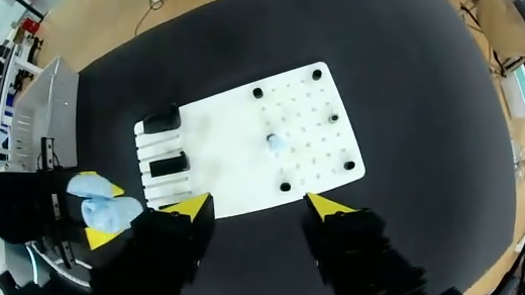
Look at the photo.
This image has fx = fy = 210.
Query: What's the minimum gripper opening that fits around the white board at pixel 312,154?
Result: About 0.156 meters
